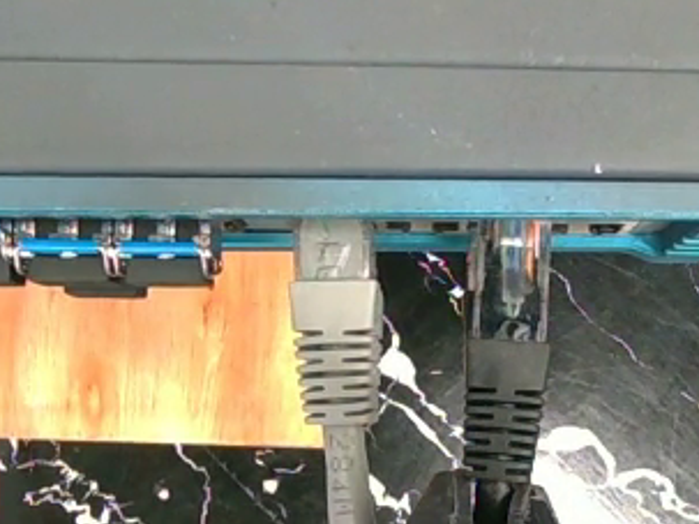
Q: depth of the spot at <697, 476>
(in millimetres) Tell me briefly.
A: Looks like 395 millimeters.
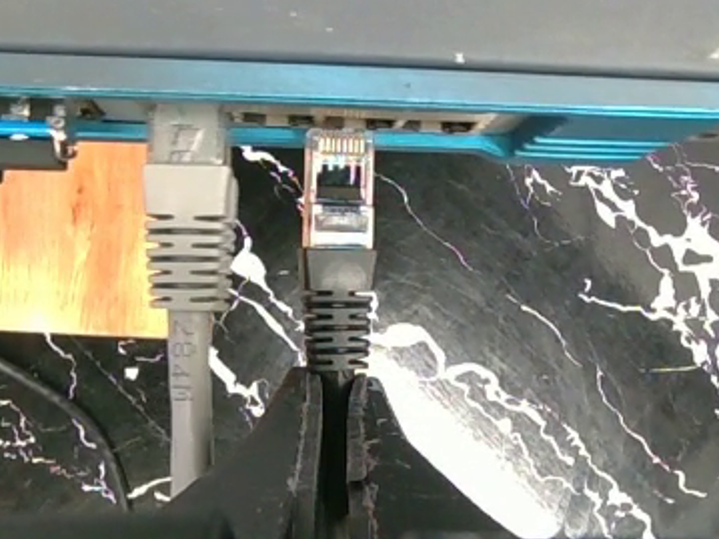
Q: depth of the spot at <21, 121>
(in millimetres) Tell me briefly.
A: Looks like 112 millimeters.
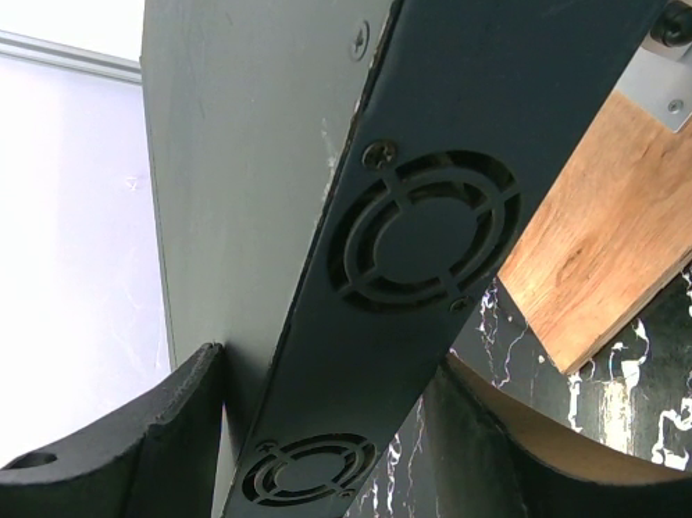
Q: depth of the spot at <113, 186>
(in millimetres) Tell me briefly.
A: Looks like 911 millimeters.
